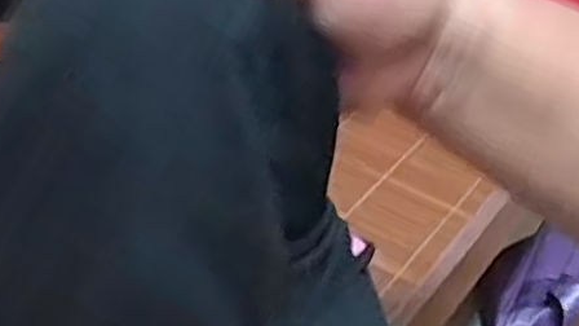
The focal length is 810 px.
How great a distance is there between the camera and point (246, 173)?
260mm

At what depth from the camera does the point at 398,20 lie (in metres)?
0.262

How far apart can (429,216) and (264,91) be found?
36.0 centimetres

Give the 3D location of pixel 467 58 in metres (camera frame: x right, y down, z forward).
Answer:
(0.065, -0.038, 0.291)

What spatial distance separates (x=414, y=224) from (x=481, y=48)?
1.020ft

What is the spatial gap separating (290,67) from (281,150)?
0.027 m

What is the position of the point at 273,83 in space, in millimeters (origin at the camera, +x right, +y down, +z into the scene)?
(-5, -25, 254)

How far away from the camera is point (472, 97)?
0.993 ft

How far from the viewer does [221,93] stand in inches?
9.85

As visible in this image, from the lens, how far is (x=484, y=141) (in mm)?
316

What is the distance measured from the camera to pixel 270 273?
28.1 cm

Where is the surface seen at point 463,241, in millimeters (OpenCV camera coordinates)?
(117, 52, 539)

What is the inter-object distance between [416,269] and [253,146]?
1.089ft

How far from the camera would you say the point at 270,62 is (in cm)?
25.1

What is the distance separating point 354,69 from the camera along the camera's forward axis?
282 millimetres

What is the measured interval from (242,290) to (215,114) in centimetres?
6.5

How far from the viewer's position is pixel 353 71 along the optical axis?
0.927ft

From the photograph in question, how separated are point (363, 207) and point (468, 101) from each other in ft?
0.945
